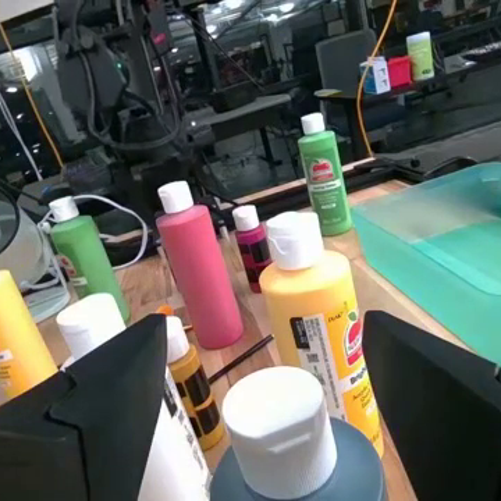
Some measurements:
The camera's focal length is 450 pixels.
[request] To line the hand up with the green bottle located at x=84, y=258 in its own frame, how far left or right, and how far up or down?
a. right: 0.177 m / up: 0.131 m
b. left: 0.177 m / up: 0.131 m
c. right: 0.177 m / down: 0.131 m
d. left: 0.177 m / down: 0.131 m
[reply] d
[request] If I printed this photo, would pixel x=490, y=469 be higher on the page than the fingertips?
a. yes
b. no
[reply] b
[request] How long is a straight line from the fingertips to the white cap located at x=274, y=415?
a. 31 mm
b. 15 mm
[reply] a
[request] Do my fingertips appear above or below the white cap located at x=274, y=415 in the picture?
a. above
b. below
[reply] a
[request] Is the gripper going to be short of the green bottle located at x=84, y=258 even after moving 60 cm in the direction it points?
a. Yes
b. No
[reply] b
